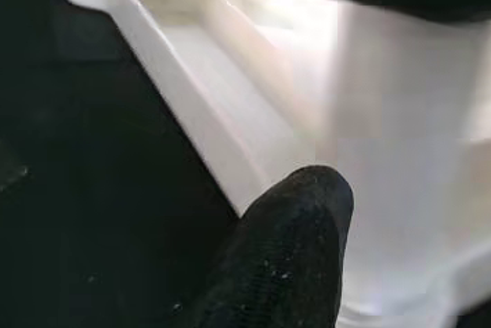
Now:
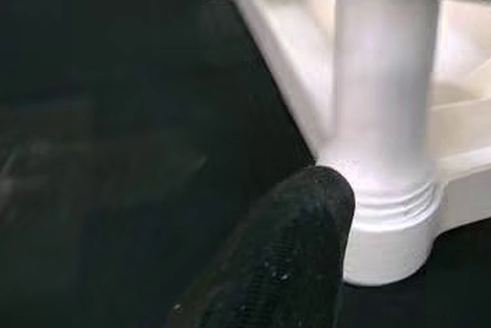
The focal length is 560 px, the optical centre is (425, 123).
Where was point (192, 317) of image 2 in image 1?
on the gripper
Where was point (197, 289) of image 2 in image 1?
on the gripper
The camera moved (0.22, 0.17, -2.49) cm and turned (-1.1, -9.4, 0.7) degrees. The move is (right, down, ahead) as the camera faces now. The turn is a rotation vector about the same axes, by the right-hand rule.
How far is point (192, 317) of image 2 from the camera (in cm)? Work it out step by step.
Same point in image 1: it moves with the camera, so can't triangulate
Depth ≈ 6.1 cm
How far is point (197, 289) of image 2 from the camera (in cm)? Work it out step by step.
Same point in image 1: it moves with the camera, so can't triangulate
Depth ≈ 6.6 cm
